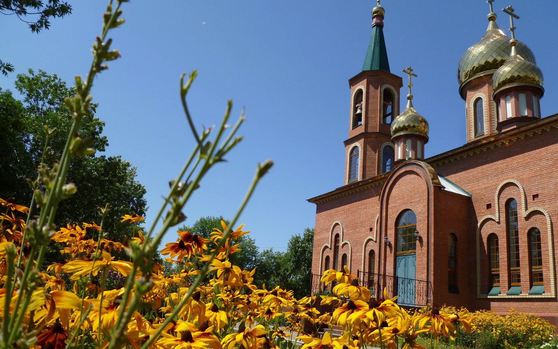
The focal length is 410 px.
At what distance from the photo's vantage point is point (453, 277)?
15.0 m

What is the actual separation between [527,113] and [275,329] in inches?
672

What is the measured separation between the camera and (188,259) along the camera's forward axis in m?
2.53

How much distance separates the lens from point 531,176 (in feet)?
44.9

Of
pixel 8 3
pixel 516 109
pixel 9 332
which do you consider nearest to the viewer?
pixel 9 332

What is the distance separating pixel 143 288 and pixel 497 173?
1655 centimetres

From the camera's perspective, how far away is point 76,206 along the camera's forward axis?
58.0 ft

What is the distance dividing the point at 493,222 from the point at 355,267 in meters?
7.32

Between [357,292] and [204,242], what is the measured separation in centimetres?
102

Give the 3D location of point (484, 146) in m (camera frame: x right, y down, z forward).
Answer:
(7.70, -1.05, 15.45)

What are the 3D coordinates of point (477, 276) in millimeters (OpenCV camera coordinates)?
(7074, 3612, 14672)

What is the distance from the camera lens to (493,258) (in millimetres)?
14547

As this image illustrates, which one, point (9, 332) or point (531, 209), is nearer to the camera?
point (9, 332)

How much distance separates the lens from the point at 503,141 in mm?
14766

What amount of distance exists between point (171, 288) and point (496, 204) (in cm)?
1381

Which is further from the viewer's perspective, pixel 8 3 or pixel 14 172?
pixel 14 172

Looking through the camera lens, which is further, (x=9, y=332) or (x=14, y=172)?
(x=14, y=172)

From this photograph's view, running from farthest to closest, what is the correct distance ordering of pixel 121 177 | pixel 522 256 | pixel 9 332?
pixel 121 177 > pixel 522 256 > pixel 9 332

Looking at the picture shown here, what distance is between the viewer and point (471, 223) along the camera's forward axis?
50.9ft

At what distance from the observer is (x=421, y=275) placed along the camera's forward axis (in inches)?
580

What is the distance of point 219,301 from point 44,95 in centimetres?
2278

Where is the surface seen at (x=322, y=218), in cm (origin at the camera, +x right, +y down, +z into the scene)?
(254, 258, 2398)

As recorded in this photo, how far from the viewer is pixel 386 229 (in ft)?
57.9
